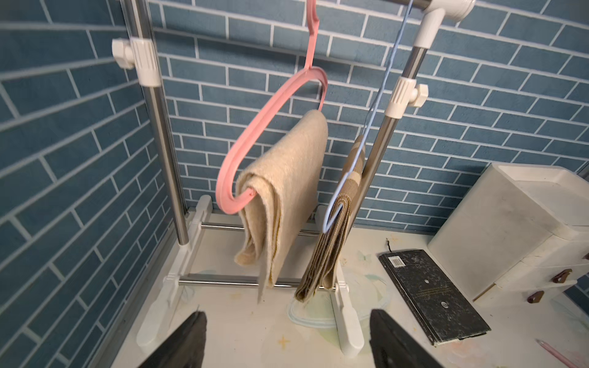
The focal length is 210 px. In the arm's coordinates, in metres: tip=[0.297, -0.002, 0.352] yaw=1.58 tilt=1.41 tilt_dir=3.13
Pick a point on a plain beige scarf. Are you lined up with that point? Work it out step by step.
Plain beige scarf: pixel (286, 178)
Where the gripper would land if lowered vertically: below the image
Offset right in the image ≈ 0.004 m
Offset up in the image ≈ 0.175 m
Image right, in the arm's axes = (cos(yaw), sin(yaw)) = (cos(1.58), sin(1.58)) = (-0.009, 1.000)
Image up, in the arm's axes = (-sin(yaw), cos(yaw)) = (-1.000, -0.009)
Move = offset right × image right + offset up × image up = 0.004 × (-0.009, 1.000) + 0.175 × (-1.000, -0.009) = (-0.175, 0.002) m
Target = tip + move = (0.297, -0.002) + (-0.175, 0.002) = (0.122, 0.000) m
Distance to move = √((-0.175)² + 0.002²) = 0.175 m
Lined up (within 0.02 m)? 0.175 ≥ 0.02, so no
